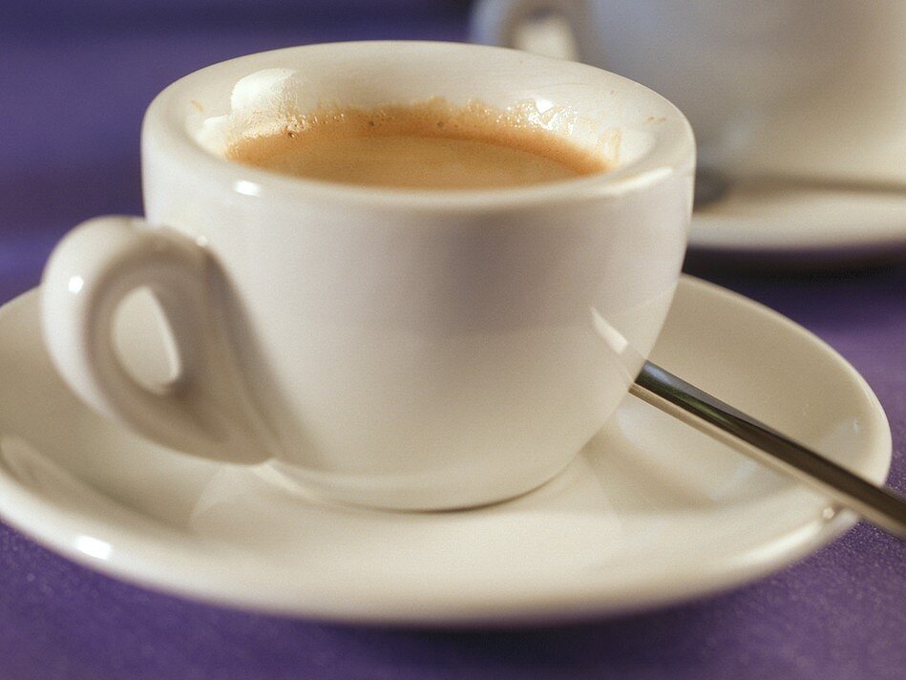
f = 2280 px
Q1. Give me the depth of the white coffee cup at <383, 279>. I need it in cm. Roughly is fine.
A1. That's 25 centimetres.

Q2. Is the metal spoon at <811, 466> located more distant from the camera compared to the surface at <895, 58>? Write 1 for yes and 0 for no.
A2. 0

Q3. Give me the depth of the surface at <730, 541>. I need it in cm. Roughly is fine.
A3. Somewhere near 25 centimetres.

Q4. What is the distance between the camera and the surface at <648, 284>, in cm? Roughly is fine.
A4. Around 26 centimetres.

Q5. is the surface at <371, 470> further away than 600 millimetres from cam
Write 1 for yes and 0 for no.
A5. 0

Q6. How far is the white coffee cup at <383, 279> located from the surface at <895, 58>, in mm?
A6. approx 160 millimetres

